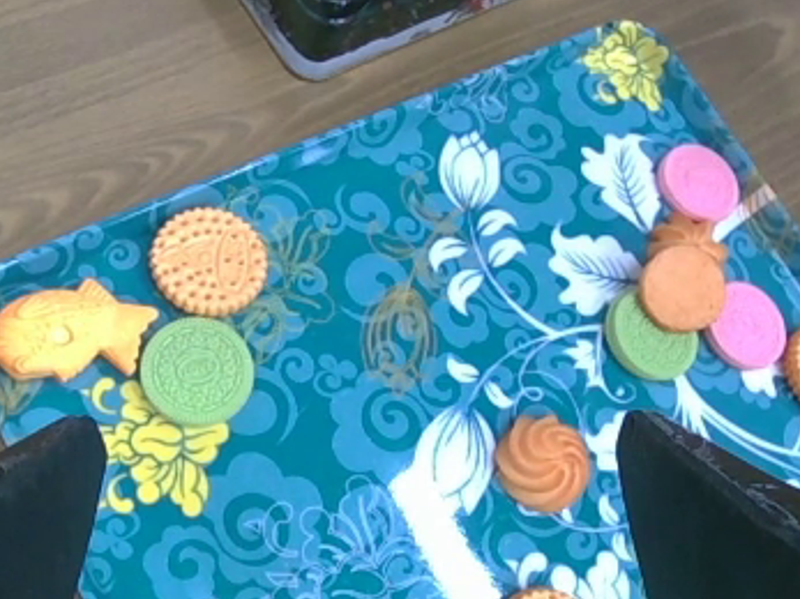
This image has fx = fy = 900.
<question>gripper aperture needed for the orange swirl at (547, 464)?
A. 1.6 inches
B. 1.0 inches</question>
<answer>A</answer>
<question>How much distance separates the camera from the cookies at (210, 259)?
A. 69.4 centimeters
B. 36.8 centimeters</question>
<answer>B</answer>
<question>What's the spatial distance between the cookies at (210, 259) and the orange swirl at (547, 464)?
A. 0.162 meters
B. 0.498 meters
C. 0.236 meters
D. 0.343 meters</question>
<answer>A</answer>
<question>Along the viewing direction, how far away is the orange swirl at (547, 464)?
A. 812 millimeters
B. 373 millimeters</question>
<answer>B</answer>
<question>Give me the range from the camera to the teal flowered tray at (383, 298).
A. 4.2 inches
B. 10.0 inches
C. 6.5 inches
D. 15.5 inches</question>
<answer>D</answer>
